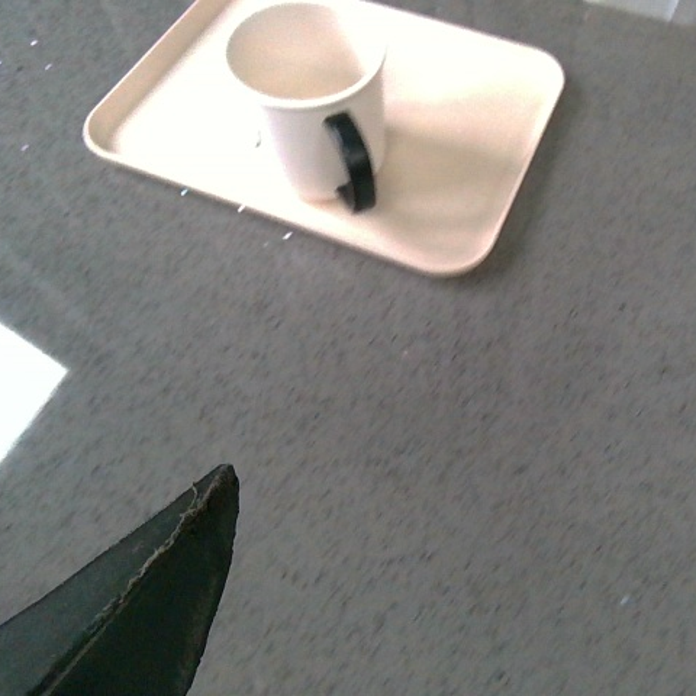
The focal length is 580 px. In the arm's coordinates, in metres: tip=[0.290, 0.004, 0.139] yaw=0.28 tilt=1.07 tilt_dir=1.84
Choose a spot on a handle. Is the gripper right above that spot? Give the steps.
Handle: pixel (358, 192)
Spot straight below the gripper: (432, 622)
Error right in the image: about -0.048 m
Error up in the image: about 0.223 m
Image right, in the arm's axes = (cos(yaw), sin(yaw)) = (cos(0.28), sin(0.28)) = (0.961, 0.276)
Image up, in the arm's axes = (-sin(yaw), cos(yaw)) = (-0.276, 0.961)
Move = error right * image right + error up * image up = -0.048 * (0.961, 0.276) + 0.223 * (-0.276, 0.961) = (-0.108, 0.201) m
Goal = tip + move = (0.290, 0.004) + (-0.108, 0.201) = (0.182, 0.205) m
Distance to move = sqrt((-0.108)^2 + 0.201^2) = 0.228 m
Lined up (within 0.02 m)? 0.228 >= 0.02, so no
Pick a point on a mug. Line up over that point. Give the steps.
Mug: pixel (306, 58)
Spot straight below the gripper: (432, 622)
Error right in the image: about -0.088 m
Error up in the image: about 0.318 m
Image right, in the arm's axes = (cos(yaw), sin(yaw)) = (cos(0.28), sin(0.28)) = (0.961, 0.276)
Image up, in the arm's axes = (-sin(yaw), cos(yaw)) = (-0.276, 0.961)
Move = error right * image right + error up * image up = -0.088 * (0.961, 0.276) + 0.318 * (-0.276, 0.961) = (-0.172, 0.281) m
Goal = tip + move = (0.290, 0.004) + (-0.172, 0.281) = (0.118, 0.285) m
Distance to move = sqrt((-0.172)^2 + 0.281^2) = 0.329 m
Already lined up (within 0.02 m)? 0.329 >= 0.02, so no
